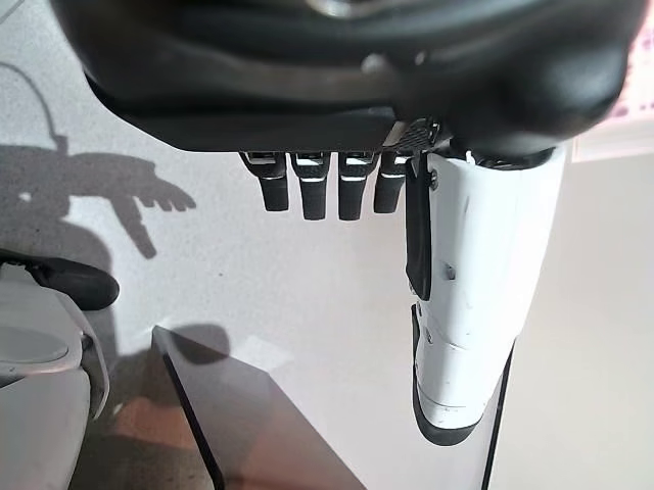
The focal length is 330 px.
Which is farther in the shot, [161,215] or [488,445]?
[488,445]

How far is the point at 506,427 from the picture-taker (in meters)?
1.36

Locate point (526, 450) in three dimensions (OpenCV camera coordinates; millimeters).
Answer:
(737, 807, 1283)

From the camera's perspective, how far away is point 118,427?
54.4 centimetres

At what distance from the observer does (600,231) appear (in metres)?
1.29

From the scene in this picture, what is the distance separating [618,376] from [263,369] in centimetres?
120.3

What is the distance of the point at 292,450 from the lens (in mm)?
418

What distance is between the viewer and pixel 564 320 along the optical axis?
4.255 ft

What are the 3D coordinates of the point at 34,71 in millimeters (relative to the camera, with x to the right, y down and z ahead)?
(-427, -240, 476)

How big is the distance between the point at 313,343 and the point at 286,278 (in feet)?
0.60

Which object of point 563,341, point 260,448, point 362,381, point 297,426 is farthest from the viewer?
point 563,341

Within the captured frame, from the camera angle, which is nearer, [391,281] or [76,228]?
[76,228]

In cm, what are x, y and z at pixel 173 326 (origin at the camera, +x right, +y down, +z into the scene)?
(-28.6, 15.2, 59.6)

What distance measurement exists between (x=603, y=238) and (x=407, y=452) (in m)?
1.07

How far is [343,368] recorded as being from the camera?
0.88 m

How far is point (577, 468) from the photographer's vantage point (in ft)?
3.76

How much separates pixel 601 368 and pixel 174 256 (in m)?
1.41

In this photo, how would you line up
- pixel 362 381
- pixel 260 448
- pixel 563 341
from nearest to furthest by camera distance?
pixel 260 448
pixel 362 381
pixel 563 341

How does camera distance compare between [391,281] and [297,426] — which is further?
[391,281]

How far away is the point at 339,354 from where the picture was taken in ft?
2.84

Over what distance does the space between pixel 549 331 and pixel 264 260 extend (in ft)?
4.00

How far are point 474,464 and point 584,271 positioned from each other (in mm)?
886

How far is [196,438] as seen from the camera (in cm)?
33.6
